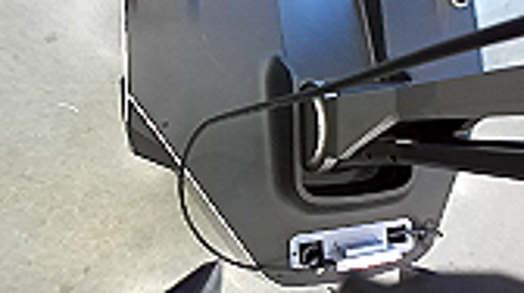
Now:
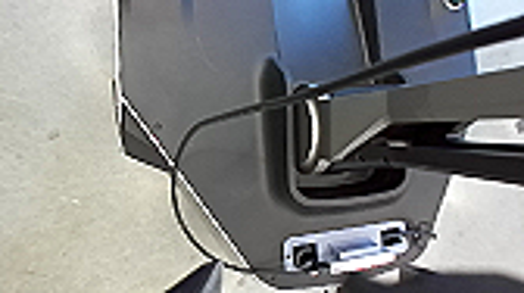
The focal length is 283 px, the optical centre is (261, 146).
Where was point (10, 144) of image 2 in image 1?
[15, 90]
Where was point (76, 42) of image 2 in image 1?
out of view
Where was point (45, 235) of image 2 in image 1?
[44, 184]
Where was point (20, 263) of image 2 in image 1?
[18, 211]
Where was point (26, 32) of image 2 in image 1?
out of view
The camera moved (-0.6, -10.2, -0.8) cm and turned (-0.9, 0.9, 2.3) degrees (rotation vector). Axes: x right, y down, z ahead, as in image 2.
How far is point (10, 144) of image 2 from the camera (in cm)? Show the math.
Same point in image 1: (15, 90)
Lens distortion: small
Without the rotation = (15, 90) rotated by (0.9, -0.9, -2.3) degrees = (4, 95)
Shift in y = 95 − 144 = -49 px
Pixels from centre = 95 − 146 = -51 px
Depth = (focal length × move down − pixels from centre × move ahead) ÷ shift = (283 × (-10.2) − (-51) × (-0.8)) ÷ (-49) = (-2886.6 − 40.8) ÷ (-49) = -2927.4 ÷ (-49) = 59.7 cm
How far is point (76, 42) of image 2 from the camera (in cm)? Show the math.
Same point in image 1: out of view, so can't triangulate
Depth by eye ≈ 60.9 cm
